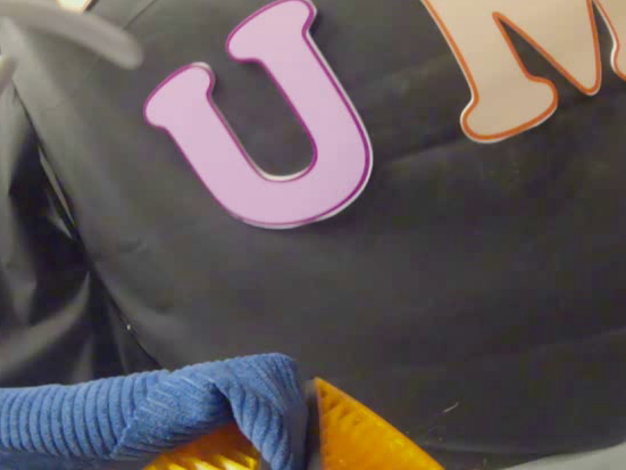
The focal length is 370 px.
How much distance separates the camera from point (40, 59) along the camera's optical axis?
0.496m

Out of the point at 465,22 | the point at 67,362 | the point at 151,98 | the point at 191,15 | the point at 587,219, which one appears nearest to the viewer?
the point at 465,22

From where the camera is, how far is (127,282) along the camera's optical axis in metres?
0.634

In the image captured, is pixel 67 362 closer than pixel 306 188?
No

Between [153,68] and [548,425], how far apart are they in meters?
0.927

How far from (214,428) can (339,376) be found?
49.3 centimetres

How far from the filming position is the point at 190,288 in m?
0.578

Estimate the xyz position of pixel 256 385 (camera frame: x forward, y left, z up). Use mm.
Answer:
(102, 17, -52)

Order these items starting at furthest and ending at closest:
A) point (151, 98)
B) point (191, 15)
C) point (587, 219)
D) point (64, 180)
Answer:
point (64, 180) > point (151, 98) > point (191, 15) > point (587, 219)

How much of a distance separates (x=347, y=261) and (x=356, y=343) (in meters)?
0.150

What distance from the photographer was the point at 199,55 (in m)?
0.401

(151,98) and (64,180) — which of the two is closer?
(151,98)

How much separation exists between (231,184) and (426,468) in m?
0.442

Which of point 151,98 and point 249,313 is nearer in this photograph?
point 151,98

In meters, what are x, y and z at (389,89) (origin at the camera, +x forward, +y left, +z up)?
(0.349, -0.083, 0.173)

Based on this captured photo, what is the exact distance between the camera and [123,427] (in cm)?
9.4

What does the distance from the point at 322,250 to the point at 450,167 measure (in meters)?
0.199

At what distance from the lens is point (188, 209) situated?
20.23 inches

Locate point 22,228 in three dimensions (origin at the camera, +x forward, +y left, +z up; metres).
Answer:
(0.532, 0.555, 0.015)

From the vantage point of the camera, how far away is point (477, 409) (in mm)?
486

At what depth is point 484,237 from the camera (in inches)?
15.17

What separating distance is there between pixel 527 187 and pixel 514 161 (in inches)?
1.44

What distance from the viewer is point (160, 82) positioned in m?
0.438
